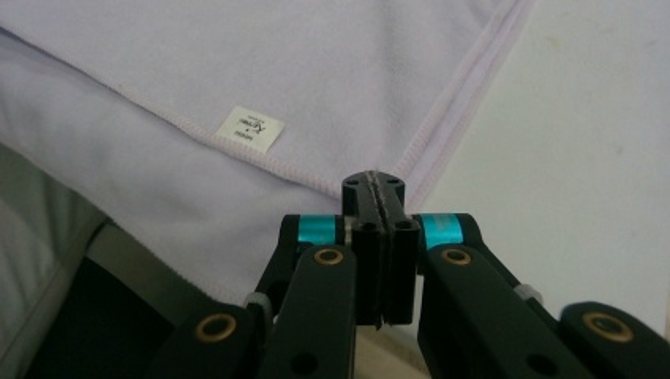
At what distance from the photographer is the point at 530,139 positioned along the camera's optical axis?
6.42 inches

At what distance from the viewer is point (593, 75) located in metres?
0.186

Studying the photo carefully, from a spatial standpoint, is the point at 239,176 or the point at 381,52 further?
the point at 381,52

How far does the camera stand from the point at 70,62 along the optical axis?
0.210m

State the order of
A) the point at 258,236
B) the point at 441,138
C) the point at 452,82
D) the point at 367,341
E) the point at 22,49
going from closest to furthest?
the point at 367,341, the point at 258,236, the point at 441,138, the point at 452,82, the point at 22,49

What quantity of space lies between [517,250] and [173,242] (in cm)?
14.4

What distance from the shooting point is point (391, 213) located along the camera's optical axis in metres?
0.085

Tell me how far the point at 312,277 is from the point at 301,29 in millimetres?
195

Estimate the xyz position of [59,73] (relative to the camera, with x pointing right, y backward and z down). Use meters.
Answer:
(-0.165, -0.205, -0.070)

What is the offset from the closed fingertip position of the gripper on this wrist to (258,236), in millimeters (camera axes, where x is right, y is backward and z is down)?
(-40, -30, 11)

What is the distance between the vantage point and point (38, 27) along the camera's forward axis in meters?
0.232

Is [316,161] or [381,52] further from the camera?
[381,52]

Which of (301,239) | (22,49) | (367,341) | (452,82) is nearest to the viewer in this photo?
(301,239)

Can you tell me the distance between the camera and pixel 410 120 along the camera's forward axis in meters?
0.173

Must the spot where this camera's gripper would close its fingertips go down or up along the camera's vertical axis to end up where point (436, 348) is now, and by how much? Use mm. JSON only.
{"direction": "down", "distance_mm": 25}

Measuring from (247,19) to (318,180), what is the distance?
5.56 inches

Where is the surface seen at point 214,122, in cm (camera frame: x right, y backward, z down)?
(-6.2, -17.7, -3.5)

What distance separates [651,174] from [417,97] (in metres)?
0.109

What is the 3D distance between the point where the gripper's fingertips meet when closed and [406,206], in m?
0.040

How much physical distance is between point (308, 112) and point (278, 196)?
0.052 metres

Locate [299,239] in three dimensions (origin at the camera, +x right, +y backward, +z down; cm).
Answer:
(-0.8, -8.4, 1.2)

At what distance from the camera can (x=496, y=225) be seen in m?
0.139

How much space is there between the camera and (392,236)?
3.08 inches

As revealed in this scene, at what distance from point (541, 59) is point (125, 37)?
258mm

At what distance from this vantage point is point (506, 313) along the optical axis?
0.056 metres

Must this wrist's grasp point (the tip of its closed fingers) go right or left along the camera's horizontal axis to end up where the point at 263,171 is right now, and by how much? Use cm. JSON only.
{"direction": "left", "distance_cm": 4.2}
